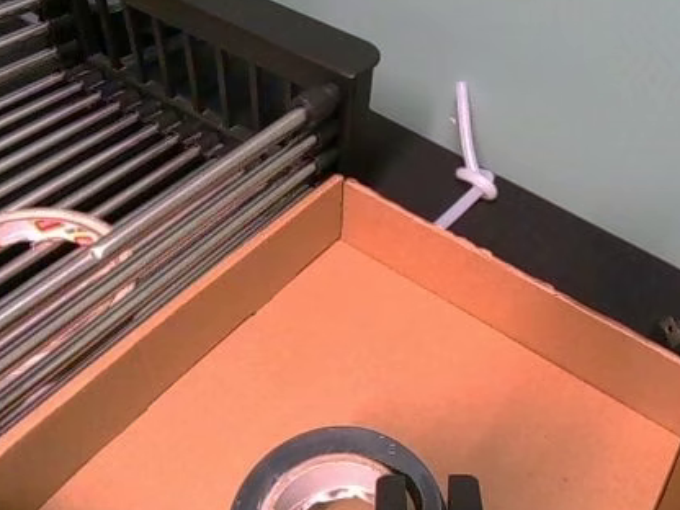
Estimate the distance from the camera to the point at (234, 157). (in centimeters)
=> The depth is 25.9 centimetres.
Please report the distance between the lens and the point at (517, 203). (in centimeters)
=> Roughly 36.5 centimetres from the viewpoint.
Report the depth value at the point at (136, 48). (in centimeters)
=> The camera is 38.2 centimetres from the point at (136, 48).
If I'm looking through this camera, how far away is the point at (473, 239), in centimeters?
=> About 34.3 centimetres.
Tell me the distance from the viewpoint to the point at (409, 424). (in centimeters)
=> 26.1 centimetres.
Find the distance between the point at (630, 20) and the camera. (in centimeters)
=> It's 29.4 centimetres away.
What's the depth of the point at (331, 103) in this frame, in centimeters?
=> 28.9 centimetres.
